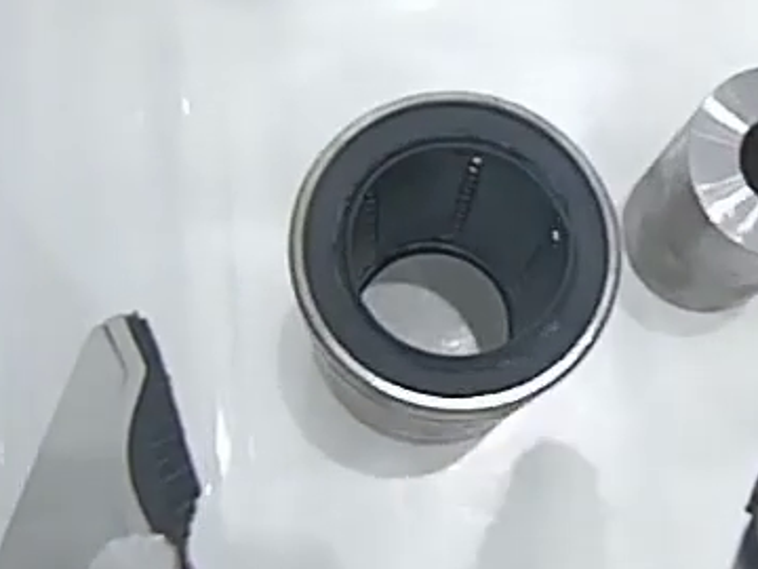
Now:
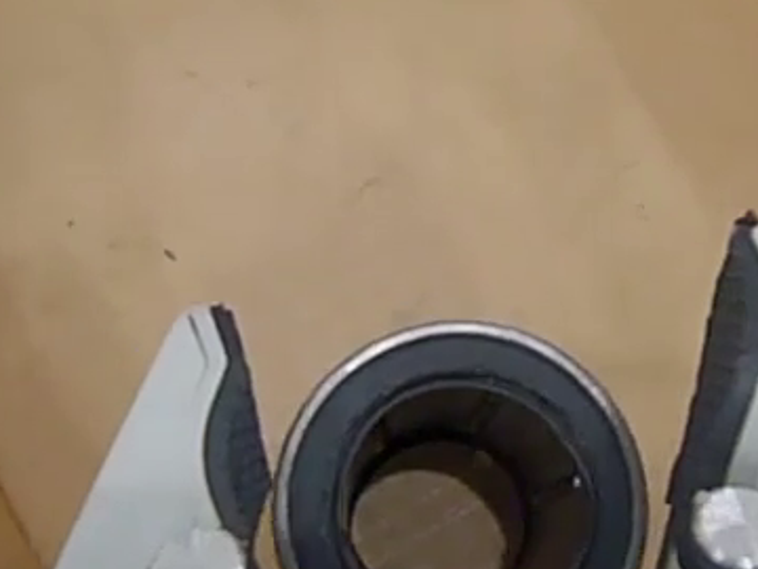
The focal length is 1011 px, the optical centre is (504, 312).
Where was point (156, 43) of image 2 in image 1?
out of view
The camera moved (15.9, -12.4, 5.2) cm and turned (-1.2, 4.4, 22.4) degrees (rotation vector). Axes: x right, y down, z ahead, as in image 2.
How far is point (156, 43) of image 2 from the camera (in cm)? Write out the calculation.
In image 1: out of view, so can't triangulate
Depth by eye ≈ 21.7 cm
